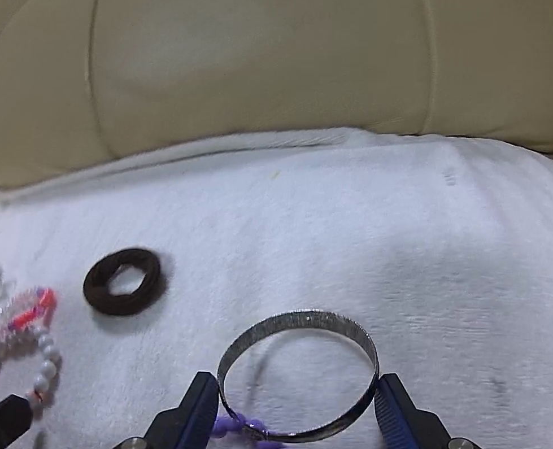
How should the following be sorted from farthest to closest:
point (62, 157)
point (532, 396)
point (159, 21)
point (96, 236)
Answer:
point (62, 157)
point (159, 21)
point (96, 236)
point (532, 396)

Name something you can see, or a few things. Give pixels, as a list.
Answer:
- silver bangle (295,376)

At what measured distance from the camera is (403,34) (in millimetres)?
231

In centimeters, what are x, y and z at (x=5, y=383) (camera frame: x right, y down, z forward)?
(-16.3, 8.3, 14.3)

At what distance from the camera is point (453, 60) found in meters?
0.234

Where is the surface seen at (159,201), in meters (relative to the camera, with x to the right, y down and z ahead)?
(-0.082, -0.018, 0.236)

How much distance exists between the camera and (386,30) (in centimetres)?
23.1

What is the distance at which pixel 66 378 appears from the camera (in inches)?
5.68

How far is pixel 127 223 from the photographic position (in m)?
0.223

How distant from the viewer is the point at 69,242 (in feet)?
0.729

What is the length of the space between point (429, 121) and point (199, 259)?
20.7 cm

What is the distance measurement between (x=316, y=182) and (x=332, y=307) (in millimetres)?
95

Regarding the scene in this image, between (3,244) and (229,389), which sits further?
(3,244)

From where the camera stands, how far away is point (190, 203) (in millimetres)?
227

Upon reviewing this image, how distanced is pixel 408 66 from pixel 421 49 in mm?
19

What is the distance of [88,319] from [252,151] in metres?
0.166

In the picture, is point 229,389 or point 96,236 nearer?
point 229,389

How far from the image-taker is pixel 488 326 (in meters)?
0.134
